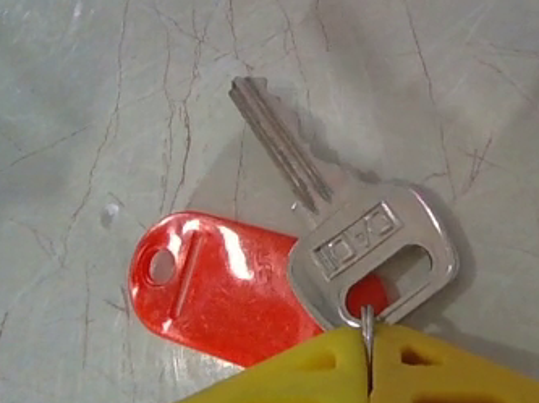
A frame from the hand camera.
Could you tell me whether the red-tagged key at 211,292 would fit into a gap 0.04 m wide? Answer in JSON.
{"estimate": true}
From this vantage point, how far off is the silver key at 361,220, in metres? Answer in JSON.
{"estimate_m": 0.11}
Give an estimate of the distance between the silver key at 361,220 and the red-tagged key at 211,292. Give it in metres. Answer in JSON.
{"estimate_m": 0.03}
